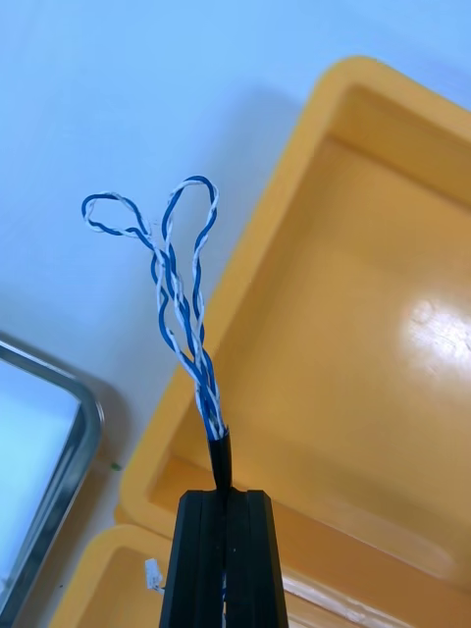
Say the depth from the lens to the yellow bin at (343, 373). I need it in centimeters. about 29.5 centimeters
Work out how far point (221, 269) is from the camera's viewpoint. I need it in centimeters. about 29.0 centimeters
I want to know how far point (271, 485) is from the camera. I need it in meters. about 0.301 meters
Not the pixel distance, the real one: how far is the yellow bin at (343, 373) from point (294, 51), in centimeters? about 24.0 centimeters
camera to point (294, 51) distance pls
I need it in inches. about 11.0 inches
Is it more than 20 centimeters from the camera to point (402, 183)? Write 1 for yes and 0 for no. 1
